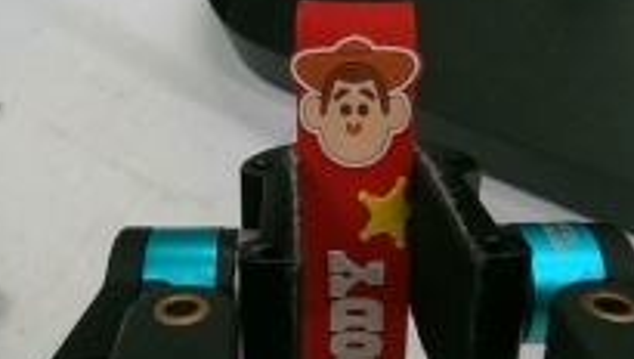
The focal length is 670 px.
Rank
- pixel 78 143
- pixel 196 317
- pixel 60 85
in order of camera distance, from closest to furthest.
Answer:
pixel 196 317
pixel 78 143
pixel 60 85

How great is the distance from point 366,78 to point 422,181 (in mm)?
14

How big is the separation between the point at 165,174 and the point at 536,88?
0.513 feet

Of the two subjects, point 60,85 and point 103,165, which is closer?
point 103,165

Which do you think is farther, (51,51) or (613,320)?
(51,51)

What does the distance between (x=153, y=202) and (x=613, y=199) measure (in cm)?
17.5

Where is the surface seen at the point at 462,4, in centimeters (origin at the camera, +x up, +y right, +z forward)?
(7.8, 6.4, 30.1)

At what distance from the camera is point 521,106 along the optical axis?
0.865ft

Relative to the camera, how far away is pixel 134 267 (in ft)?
0.263

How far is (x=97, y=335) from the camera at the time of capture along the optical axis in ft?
0.237

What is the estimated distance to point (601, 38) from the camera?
0.271 m

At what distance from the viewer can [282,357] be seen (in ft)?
0.239

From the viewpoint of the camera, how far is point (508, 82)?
0.890ft

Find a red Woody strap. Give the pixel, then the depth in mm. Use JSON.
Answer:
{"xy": [357, 205], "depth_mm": 85}

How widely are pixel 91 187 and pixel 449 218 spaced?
0.818ft

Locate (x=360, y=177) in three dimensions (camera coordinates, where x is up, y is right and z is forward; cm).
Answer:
(0.0, 0.5, 8.4)

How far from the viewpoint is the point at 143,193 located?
0.286 meters

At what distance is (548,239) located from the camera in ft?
0.262
